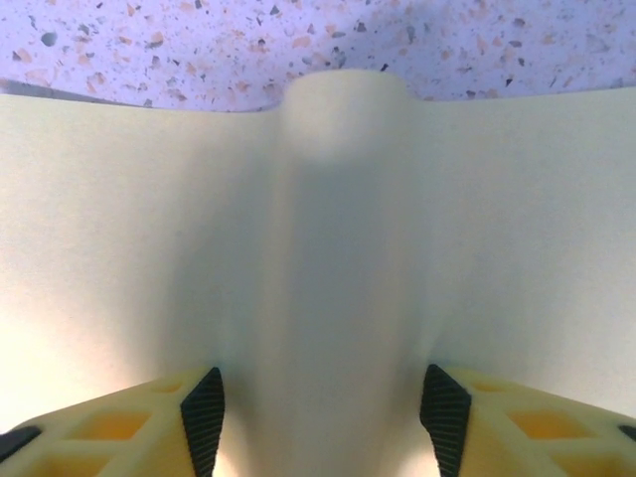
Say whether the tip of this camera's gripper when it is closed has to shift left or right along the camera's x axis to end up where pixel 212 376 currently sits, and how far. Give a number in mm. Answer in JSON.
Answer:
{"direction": "left", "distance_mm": 25}

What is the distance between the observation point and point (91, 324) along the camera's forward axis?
0.310 feet

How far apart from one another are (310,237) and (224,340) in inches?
1.30

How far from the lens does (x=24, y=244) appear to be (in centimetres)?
9.3

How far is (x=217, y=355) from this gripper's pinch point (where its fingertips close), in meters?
0.03

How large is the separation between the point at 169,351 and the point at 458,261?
0.236 ft

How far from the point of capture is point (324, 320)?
0.09 metres

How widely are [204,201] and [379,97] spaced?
4.5 cm

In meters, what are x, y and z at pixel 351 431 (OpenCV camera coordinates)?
(0.007, 0.044, 0.090)

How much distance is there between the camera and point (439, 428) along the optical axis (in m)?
0.08

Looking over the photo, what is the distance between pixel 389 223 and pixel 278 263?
0.03m

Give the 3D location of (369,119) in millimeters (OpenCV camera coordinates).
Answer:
(10, -26, 82)

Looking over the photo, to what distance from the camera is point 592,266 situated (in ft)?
0.29

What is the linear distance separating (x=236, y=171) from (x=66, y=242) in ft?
0.15

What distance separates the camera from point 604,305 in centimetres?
9.0

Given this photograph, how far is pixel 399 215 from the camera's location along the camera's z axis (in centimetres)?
8.7

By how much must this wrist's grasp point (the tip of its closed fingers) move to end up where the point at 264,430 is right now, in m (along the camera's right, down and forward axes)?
(-0.015, 0.011, 0.001)

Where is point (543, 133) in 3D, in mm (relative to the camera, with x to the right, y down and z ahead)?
(50, -24, 86)

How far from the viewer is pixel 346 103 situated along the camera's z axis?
81mm

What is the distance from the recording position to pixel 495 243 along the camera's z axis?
0.09 m

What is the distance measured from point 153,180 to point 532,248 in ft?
0.29
